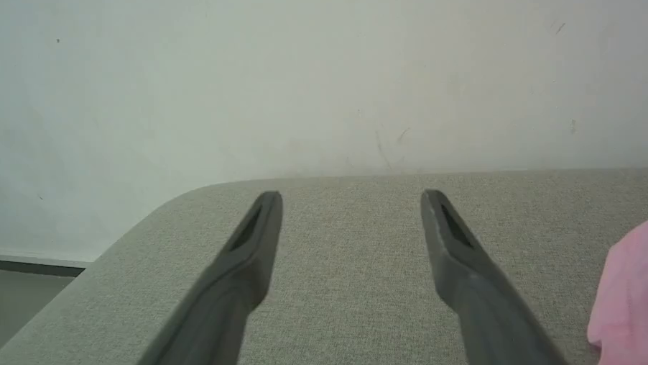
* **the point at [202, 70] or the point at [508, 202] in front:** point at [508, 202]
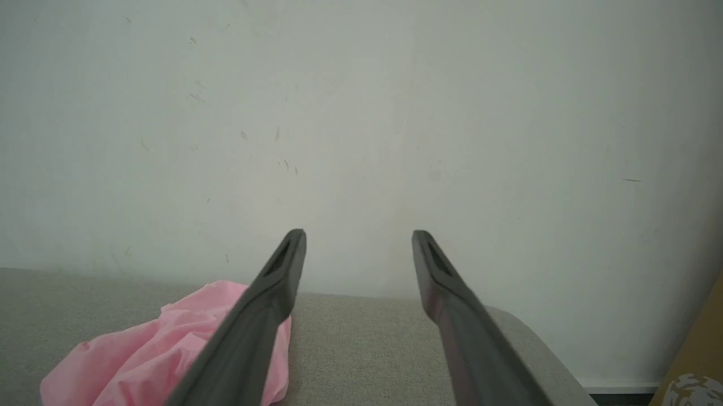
* **the point at [565, 75] or the point at [544, 251] in front:** point at [565, 75]
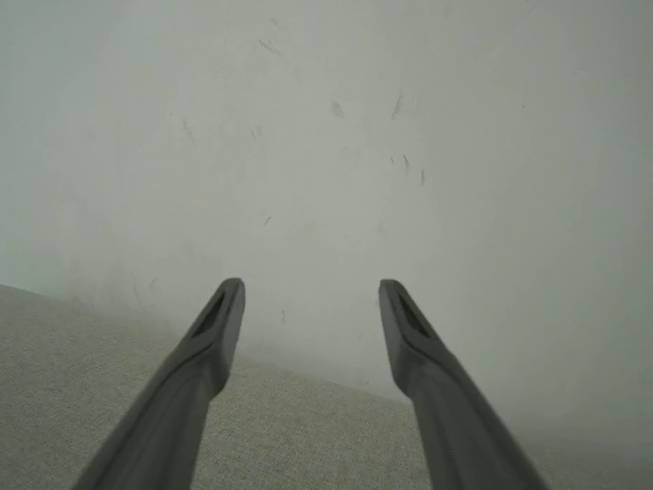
* **the point at [241, 471] or the grey fabric-covered counter near [1, 388] in front:** point at [241, 471]
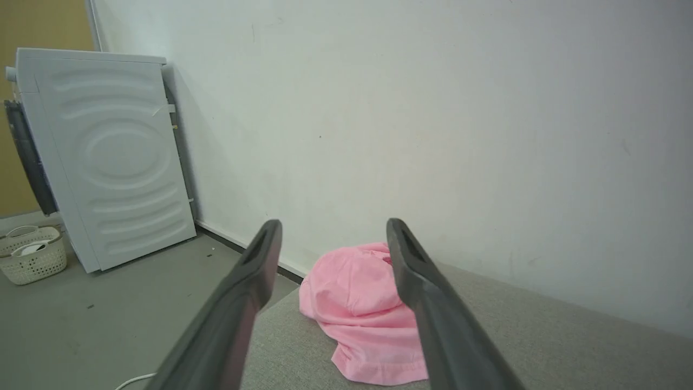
* **the point at [623, 56] or the point at [605, 245] in front:** point at [623, 56]
